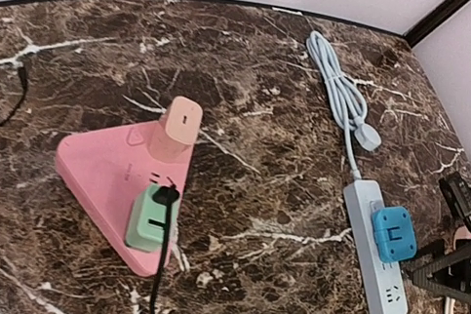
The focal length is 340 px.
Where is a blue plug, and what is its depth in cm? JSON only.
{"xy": [393, 232], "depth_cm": 37.0}
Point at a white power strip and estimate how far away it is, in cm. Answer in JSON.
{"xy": [380, 294], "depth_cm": 35.2}
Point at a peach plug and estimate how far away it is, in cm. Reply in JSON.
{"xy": [180, 121], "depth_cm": 25.9}
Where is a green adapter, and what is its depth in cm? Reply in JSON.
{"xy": [147, 217], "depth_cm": 21.6}
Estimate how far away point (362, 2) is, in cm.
57.7
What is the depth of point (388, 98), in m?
0.552
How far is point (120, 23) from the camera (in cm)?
35.2
